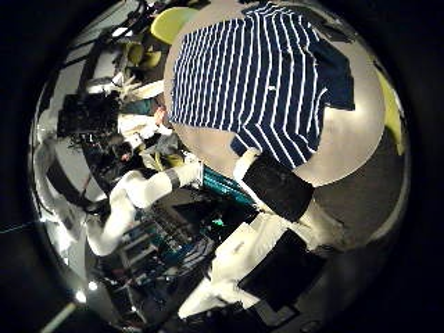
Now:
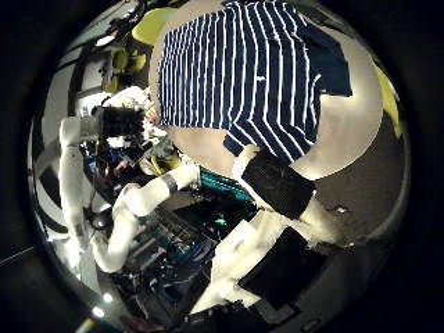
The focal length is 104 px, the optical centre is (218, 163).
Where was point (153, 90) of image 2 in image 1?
[166, 88]
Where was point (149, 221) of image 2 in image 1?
[143, 217]
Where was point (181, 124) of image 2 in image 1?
[191, 123]
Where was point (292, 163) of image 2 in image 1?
[294, 169]
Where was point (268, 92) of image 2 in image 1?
[277, 101]
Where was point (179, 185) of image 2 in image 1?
[181, 181]
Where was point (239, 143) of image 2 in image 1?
[245, 146]
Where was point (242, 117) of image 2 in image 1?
[251, 122]
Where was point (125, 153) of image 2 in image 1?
moved
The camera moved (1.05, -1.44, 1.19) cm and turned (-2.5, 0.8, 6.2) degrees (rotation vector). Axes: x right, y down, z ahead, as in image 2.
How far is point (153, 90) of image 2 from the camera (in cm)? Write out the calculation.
Match in image 1: (166, 88)
Lens distortion: too large to triangulate
Depth by eye ≈ 38.4 cm
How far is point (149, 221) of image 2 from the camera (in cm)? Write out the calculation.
Match in image 1: (143, 217)
Lens distortion: too large to triangulate
Depth by eye ≈ 390.4 cm
